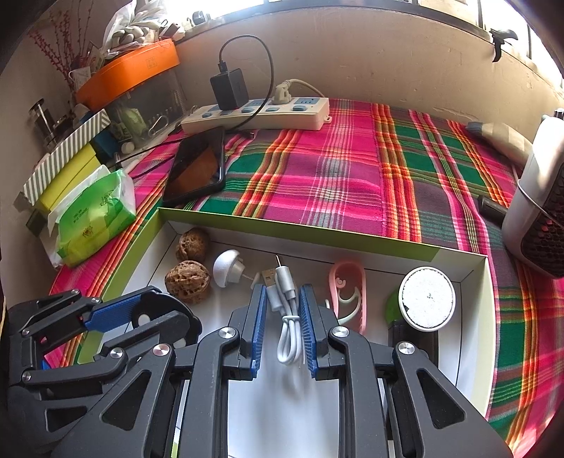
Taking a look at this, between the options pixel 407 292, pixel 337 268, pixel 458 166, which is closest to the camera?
pixel 407 292

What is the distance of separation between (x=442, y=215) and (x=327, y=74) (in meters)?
0.335

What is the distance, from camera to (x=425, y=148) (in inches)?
8.32

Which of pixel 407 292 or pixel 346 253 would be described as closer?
pixel 407 292

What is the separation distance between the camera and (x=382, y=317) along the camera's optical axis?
112 millimetres

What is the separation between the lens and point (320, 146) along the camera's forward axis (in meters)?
0.230

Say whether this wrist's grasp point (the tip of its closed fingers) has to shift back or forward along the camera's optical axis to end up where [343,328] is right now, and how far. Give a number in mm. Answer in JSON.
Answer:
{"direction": "back", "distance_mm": 50}

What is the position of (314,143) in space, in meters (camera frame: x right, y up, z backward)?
(0.040, 0.108, -0.236)

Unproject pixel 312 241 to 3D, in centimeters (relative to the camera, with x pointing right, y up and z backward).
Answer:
(1.8, -0.3, -12.7)

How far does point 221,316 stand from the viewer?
0.427 feet

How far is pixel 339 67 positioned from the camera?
0.977 ft

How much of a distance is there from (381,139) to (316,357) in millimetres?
256

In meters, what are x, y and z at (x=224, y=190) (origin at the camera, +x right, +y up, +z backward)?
(-0.056, 0.046, -0.209)

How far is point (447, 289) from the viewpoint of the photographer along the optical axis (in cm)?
8.3

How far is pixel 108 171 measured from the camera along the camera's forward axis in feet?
0.616

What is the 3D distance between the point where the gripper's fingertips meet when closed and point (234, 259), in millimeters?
37

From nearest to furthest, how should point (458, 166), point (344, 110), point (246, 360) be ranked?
point (246, 360) < point (458, 166) < point (344, 110)

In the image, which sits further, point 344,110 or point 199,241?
point 344,110

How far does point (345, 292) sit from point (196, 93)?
1.748 ft

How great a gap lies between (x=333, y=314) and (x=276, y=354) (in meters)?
0.047

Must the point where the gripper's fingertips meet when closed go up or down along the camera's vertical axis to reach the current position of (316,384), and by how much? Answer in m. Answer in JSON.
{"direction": "down", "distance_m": 0.044}

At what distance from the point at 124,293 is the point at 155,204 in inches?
4.89

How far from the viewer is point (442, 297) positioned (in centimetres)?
8.2

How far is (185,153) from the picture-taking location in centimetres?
26.0

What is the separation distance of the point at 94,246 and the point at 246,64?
0.423 meters

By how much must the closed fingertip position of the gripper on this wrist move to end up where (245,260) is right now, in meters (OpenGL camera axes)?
(-0.026, 0.019, -0.023)
